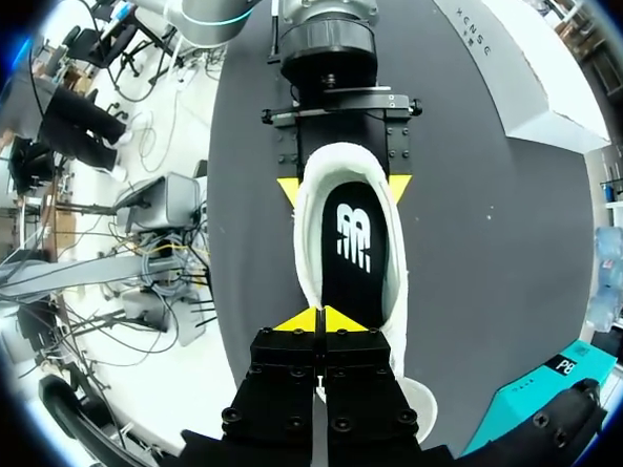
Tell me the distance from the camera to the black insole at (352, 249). 19.1cm
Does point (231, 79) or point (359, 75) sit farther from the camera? point (231, 79)
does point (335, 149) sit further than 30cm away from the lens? no
